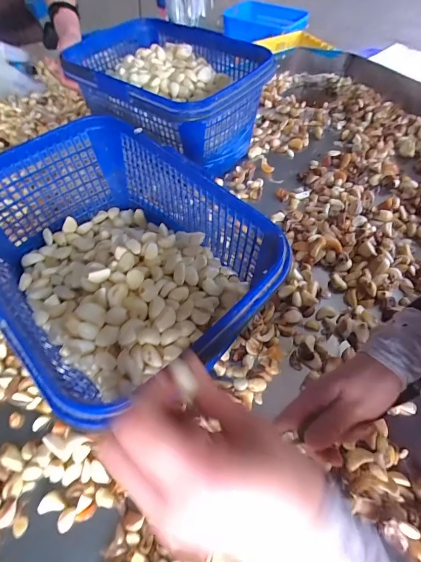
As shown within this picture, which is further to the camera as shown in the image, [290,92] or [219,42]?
[290,92]

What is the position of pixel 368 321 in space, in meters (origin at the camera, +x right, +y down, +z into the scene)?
(0.212, 0.054, 0.428)

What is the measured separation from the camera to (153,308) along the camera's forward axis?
33.4 centimetres

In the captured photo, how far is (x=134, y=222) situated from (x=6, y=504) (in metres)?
0.364

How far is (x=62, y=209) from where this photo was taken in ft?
1.453

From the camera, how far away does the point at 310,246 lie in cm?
49.1

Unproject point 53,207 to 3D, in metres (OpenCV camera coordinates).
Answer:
(-0.213, -0.100, 0.432)

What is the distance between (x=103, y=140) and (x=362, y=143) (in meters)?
0.509

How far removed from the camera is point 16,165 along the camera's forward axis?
1.235 ft

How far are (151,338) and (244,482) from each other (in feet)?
0.634

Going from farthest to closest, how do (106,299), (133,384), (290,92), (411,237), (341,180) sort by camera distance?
(290,92) > (341,180) > (411,237) > (106,299) > (133,384)

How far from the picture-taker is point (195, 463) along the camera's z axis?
0.133 m

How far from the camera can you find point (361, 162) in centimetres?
61.7

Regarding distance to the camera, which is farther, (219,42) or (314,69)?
(314,69)

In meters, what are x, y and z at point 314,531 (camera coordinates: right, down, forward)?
(0.045, 0.109, 0.139)

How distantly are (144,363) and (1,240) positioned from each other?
248mm

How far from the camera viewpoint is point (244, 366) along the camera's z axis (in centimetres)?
39.9

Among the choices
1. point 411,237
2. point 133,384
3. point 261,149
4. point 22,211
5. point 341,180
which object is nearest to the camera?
point 133,384

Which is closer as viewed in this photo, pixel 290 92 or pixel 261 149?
pixel 261 149

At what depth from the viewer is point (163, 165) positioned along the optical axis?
378 millimetres

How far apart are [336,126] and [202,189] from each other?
529mm

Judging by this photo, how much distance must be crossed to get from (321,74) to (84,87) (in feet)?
2.111

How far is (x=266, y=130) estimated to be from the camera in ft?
2.253
